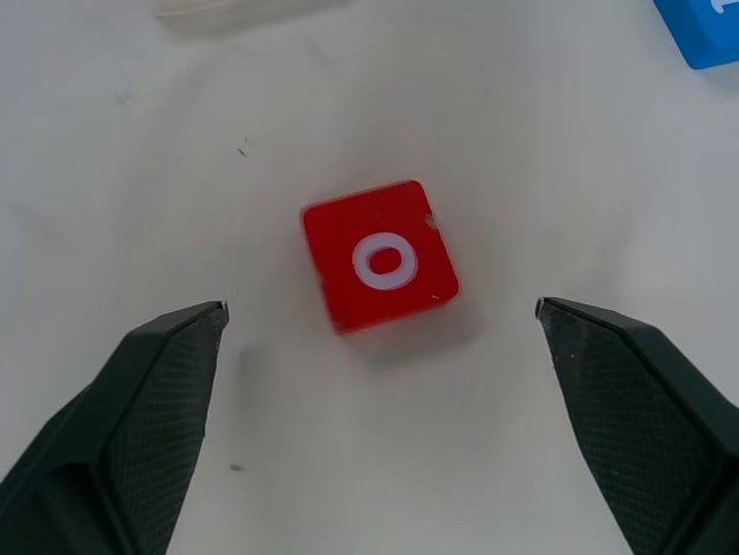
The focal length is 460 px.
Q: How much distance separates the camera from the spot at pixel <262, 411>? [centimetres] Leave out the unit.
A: 11.5
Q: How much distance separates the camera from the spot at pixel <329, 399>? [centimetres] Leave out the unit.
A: 11.7
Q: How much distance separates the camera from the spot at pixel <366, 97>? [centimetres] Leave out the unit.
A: 14.4
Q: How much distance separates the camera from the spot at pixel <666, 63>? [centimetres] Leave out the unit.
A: 15.5
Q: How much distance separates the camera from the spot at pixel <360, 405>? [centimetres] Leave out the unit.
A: 11.7
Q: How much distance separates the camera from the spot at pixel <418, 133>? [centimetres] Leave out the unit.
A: 14.0
